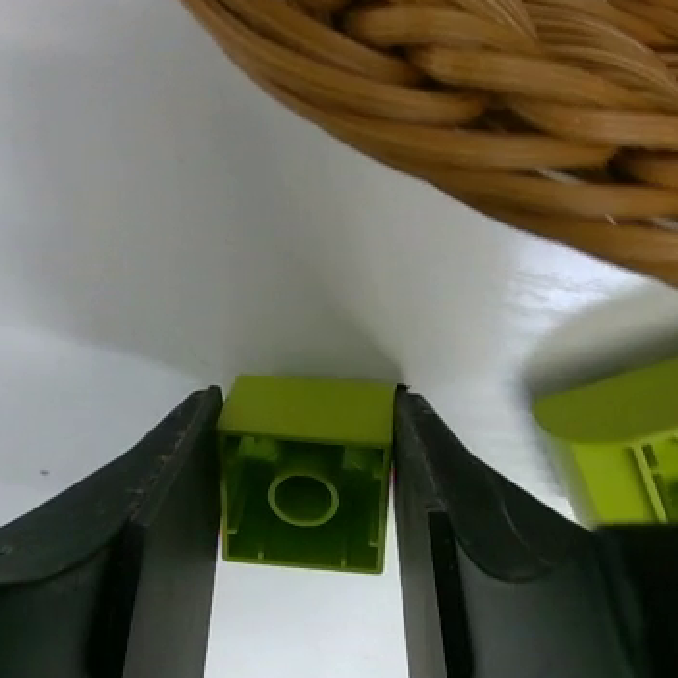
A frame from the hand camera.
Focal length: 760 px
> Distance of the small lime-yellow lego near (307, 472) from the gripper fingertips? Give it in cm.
~1.6 centimeters
